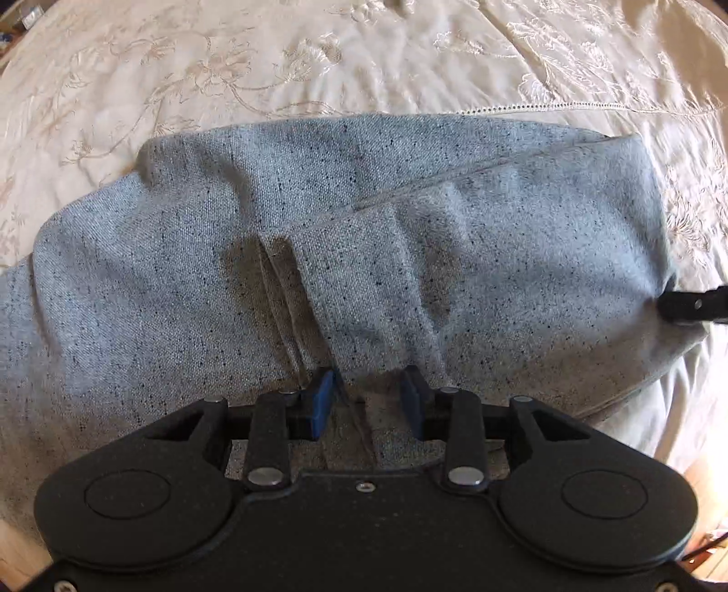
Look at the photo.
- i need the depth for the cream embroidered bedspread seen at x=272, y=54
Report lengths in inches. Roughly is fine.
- Maybe 8 in.
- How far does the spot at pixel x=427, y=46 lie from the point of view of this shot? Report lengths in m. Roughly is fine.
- About 0.22 m from the camera.
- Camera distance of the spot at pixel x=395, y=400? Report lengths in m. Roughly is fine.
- It's about 0.14 m away.
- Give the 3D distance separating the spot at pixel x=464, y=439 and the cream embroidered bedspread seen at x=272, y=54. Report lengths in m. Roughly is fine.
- I get 0.28 m.
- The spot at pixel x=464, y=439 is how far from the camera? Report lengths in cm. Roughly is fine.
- Its depth is about 7 cm.
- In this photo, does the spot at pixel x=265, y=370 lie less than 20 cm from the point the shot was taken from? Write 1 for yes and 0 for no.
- 1
